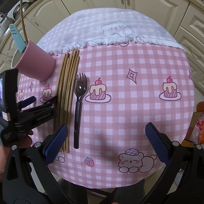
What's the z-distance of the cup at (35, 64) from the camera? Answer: It's about 6.9 in away.
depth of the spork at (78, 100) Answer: It's roughly 8.0 in from the lens.
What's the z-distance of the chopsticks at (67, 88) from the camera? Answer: I'd estimate 8.6 in.
